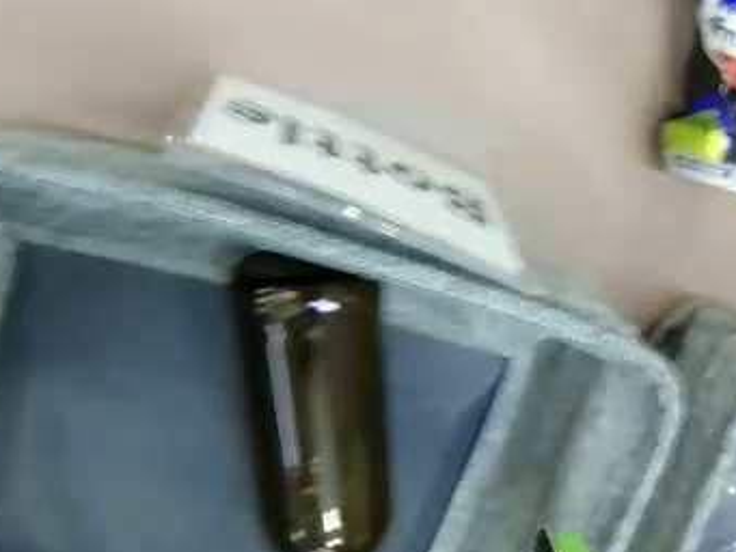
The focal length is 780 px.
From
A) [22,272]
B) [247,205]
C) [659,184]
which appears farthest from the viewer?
[659,184]

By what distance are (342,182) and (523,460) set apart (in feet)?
0.529

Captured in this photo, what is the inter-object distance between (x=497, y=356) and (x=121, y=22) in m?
0.202

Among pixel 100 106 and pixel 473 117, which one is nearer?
pixel 100 106

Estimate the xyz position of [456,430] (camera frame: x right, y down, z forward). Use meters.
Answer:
(0.039, 0.066, 0.335)

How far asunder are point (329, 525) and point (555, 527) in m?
0.093

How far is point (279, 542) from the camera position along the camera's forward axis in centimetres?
28.9

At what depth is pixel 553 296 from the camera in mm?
260

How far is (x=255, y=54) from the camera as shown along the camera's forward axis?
285mm

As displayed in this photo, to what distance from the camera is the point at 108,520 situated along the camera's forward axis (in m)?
0.303

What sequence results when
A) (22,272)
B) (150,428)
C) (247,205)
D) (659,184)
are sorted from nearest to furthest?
(247,205) < (22,272) < (150,428) < (659,184)

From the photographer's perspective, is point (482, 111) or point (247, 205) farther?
point (482, 111)

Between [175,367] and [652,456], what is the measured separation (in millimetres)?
185

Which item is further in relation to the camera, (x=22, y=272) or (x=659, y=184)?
(x=659, y=184)

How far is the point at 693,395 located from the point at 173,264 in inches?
8.25

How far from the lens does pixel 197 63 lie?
0.919ft

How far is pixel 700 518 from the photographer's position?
0.271m

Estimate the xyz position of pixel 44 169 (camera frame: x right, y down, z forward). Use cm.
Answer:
(-8.6, -3.0, 19.6)

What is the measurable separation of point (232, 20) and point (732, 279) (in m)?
0.258

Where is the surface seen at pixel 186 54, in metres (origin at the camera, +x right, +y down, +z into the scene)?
(-0.065, -0.083, 0.278)

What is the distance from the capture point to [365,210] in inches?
9.11

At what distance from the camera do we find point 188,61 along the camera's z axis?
0.279 metres

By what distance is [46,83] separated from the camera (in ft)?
0.878
